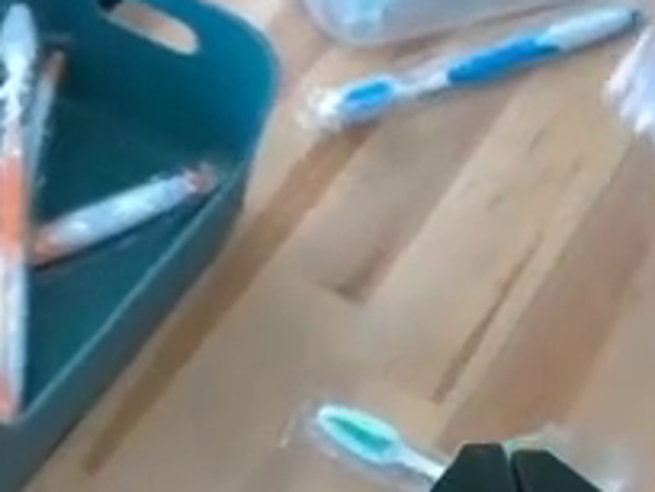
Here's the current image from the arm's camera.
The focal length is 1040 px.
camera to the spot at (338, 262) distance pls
16.7 in
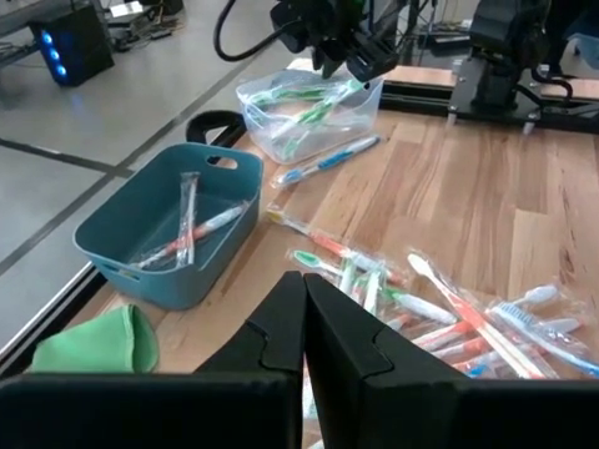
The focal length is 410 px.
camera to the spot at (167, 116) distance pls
102.0 in
